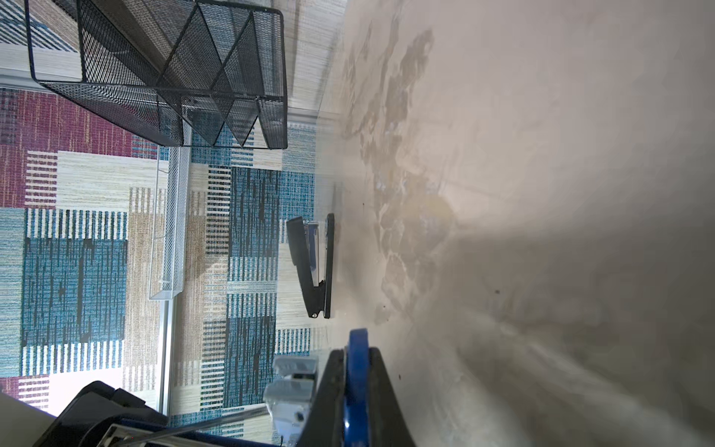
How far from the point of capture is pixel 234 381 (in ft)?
2.484

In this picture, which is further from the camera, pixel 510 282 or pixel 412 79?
pixel 412 79

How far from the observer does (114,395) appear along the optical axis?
0.693 ft

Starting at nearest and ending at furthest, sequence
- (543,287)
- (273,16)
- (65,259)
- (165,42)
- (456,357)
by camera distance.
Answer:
(543,287), (456,357), (273,16), (165,42), (65,259)

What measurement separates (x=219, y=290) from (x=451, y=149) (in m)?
0.806

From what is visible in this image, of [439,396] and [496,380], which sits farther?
[439,396]

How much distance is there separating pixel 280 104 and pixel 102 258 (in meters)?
0.672

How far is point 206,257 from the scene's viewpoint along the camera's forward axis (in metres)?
0.735

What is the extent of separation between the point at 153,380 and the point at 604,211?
0.987 m

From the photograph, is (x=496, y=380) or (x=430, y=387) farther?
(x=430, y=387)

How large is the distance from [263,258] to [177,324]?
28.9 centimetres

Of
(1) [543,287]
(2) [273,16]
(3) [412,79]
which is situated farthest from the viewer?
(2) [273,16]

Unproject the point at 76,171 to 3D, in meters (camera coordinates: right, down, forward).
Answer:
(-0.722, -0.119, 0.655)

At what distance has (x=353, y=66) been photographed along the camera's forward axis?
28.5 cm

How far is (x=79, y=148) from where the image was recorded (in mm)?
656

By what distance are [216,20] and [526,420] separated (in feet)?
1.745

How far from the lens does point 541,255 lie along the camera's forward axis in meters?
0.066

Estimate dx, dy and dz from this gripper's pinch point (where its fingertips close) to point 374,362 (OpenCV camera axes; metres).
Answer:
(0.008, -0.007, -0.011)

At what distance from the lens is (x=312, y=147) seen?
0.805 m

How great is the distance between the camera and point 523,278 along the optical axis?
0.233 ft

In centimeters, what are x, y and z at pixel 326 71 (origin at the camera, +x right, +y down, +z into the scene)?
(-5.9, -30.2, 54.5)

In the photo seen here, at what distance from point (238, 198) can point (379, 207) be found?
67.5 centimetres

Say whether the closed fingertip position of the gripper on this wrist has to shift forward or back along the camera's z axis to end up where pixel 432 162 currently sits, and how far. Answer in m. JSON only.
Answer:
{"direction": "forward", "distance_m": 0.025}

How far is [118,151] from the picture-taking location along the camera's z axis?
679mm

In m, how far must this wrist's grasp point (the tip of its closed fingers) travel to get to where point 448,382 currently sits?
0.042

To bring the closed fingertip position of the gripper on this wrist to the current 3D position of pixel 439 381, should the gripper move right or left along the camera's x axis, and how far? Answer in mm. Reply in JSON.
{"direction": "right", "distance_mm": 38}

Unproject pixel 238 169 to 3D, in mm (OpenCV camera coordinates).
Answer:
(-346, -143, 754)
